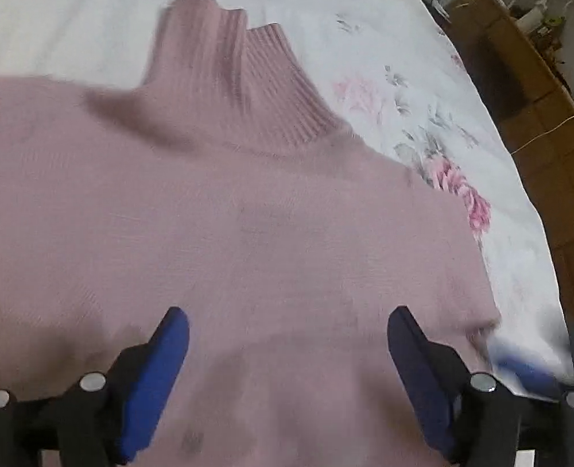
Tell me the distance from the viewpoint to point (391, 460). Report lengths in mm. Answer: It's roughly 195 millimetres from the lens.
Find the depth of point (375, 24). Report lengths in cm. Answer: It's 47.9 centimetres away.
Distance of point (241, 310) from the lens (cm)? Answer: About 19.2 centimetres.
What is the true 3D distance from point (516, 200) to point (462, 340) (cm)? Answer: I'd say 41.2 centimetres.
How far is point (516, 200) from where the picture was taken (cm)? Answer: I'd estimate 55.5 centimetres.
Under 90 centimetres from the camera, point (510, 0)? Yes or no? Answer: No
